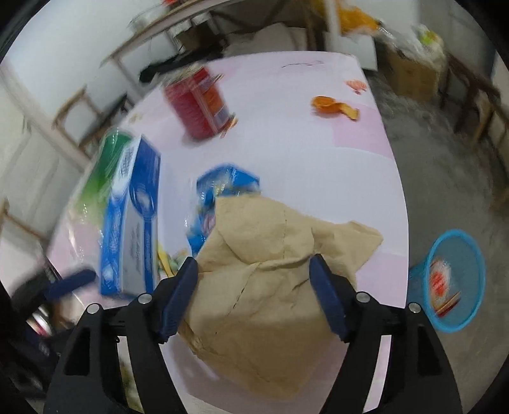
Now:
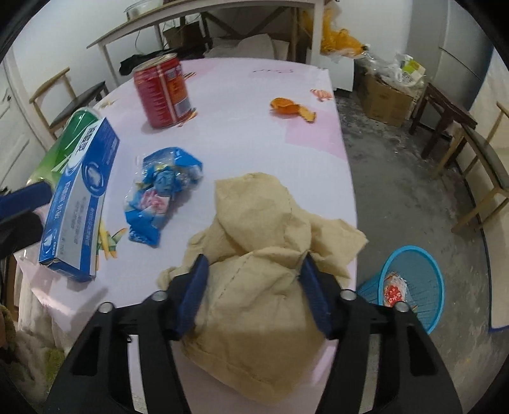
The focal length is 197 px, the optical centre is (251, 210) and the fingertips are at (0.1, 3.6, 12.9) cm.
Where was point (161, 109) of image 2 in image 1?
[200, 122]
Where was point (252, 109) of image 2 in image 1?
[293, 110]
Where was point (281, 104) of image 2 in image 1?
[324, 104]
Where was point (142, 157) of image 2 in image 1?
[196, 179]
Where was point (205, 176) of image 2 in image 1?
[262, 191]
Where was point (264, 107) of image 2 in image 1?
[305, 107]
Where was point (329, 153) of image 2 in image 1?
[379, 153]
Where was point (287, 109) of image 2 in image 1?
[330, 108]
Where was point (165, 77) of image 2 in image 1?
[198, 89]
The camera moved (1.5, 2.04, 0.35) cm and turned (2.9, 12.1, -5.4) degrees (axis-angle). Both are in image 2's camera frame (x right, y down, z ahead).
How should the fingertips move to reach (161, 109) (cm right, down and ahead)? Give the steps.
In image 1: (200, 122)
Lens distortion: too large to triangulate
Depth ≈ 20.0 cm
Right of the camera ≈ -11.2 cm
Down from the camera ≈ -12.5 cm
Offset = (right, down, depth) − fingertips = (-11.2, -12.5, 20.0) − (0.1, 3.6, 12.9) = (-11.3, -16.1, 7.1) cm
Is that point where the fingertips would close? no
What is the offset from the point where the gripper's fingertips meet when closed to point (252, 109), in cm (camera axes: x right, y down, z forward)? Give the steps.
In image 1: (293, 110)
Lens distortion: significant, but it mostly cancels in the depth
With the camera's turn undone = (293, 110) rotated by (-2.9, -12.1, 5.4) degrees = (259, 127)
Shift in y = 127 − 109 = 18 px
Pixels from centre = 127 − 210 = -83 px
Depth = (focal length × move down − pixels from centre × move ahead) / shift = (197 × 2.04 − (-83) × 0.35) / 18 = (401.88 − (-29.05)) / 18 = 430.93 / 18 = 23.9 cm
Right of the camera ≈ 0.1 cm
Down from the camera ≈ -13.6 cm
Offset = (right, down, depth) − fingertips = (0.1, -13.6, 23.9) − (0.1, 3.6, 12.9) = (0.0, -17.2, 11.0) cm
Is that point where the fingertips would close? no
